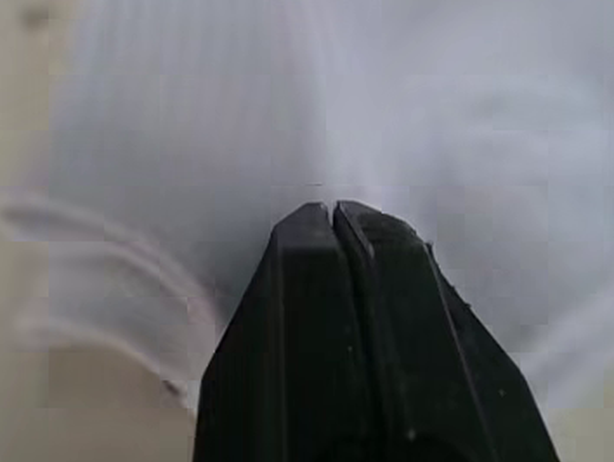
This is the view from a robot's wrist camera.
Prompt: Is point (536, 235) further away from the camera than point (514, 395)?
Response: yes

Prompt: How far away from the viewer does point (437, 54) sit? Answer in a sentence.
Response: The z-distance from the camera to point (437, 54) is 111 mm.

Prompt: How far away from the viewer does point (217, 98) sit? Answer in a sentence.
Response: Seen from the camera, point (217, 98) lies at a depth of 105 mm.

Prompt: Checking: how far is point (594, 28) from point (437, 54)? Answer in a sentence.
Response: Point (437, 54) lies at a distance from point (594, 28) of about 26 mm.

